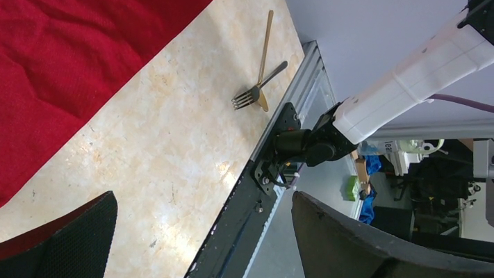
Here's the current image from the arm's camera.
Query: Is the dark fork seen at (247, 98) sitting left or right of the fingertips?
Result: right
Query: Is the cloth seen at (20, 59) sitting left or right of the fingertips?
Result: left
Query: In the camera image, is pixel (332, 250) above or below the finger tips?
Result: below
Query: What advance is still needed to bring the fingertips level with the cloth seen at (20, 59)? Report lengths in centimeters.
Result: roughly 15.7 cm
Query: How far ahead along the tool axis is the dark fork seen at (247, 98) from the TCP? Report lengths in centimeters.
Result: roughly 32.6 cm
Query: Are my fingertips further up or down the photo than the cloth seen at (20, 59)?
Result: down
